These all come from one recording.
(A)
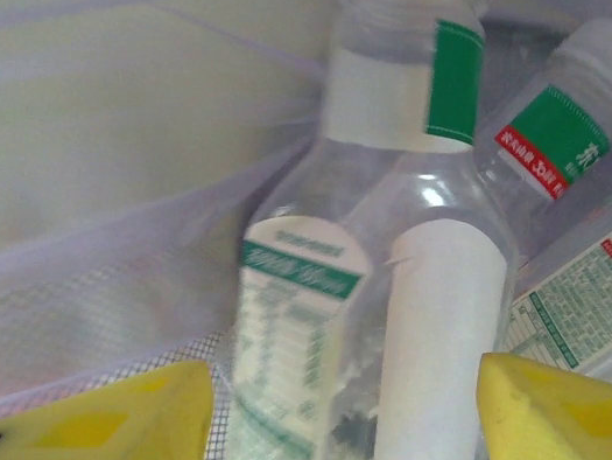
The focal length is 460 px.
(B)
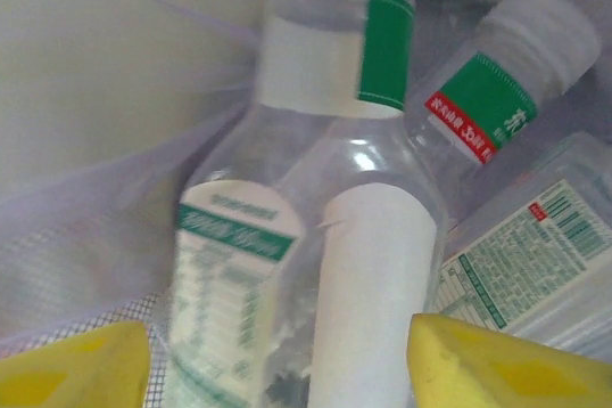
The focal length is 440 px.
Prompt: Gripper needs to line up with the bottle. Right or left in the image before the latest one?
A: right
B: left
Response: A: right

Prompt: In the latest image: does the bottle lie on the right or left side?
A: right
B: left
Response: A: right

